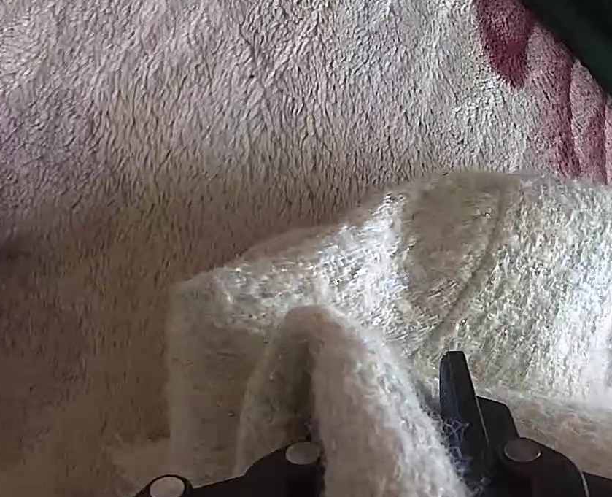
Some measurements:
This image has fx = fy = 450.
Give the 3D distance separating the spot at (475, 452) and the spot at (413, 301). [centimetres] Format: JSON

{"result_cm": 10.6}

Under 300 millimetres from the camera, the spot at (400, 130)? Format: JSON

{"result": true}

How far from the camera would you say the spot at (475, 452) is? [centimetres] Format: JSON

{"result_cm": 8.1}

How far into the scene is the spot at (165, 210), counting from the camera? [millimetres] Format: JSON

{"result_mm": 179}

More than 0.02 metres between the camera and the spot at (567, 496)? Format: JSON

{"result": true}

